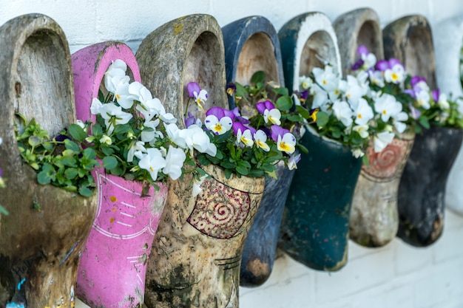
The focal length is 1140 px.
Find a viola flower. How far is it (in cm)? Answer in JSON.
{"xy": [174, 162], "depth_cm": 102.5}
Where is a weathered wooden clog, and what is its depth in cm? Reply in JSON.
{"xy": [220, 202], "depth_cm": 110.7}
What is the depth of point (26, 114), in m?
1.022
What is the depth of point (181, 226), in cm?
110.8
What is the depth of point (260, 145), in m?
1.105
